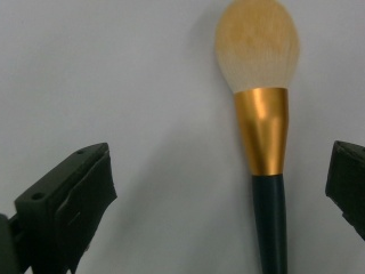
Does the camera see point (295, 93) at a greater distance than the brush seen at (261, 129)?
Yes
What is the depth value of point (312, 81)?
148mm
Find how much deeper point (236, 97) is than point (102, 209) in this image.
48mm
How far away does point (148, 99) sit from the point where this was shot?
147mm
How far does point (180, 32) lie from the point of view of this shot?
150mm
